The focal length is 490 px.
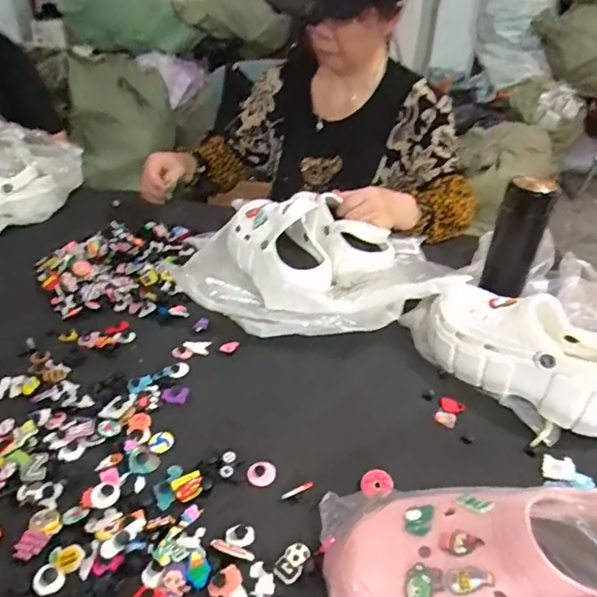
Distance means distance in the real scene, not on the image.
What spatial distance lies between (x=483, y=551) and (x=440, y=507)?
0.048 m

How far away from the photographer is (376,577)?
1.096 ft

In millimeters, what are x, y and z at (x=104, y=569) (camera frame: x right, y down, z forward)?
(-160, 223, 403)

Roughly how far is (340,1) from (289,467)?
0.778 meters

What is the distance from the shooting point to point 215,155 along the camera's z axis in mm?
1067

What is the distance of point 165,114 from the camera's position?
8.273 ft

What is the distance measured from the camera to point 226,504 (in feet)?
1.499

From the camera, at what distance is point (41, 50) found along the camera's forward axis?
239.8cm

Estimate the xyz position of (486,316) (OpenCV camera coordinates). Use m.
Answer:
(0.222, 0.021, 0.574)

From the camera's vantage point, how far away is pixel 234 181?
1146 mm

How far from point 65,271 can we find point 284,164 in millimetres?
558

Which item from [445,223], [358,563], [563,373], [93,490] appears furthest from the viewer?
[445,223]

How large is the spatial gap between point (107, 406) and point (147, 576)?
0.198 m

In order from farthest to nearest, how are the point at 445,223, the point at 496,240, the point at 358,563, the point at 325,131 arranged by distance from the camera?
the point at 325,131 → the point at 445,223 → the point at 496,240 → the point at 358,563

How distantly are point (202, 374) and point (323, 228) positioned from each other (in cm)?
29.5

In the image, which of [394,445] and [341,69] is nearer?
[394,445]

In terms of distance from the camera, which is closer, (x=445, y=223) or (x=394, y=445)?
(x=394, y=445)

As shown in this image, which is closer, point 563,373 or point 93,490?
point 93,490

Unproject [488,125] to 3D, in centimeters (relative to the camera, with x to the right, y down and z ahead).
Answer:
(98.8, -89.8, 254.6)

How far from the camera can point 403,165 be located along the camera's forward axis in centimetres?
100.6

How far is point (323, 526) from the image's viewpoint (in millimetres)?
433

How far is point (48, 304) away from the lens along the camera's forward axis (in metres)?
0.704

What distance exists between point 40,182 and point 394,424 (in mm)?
788
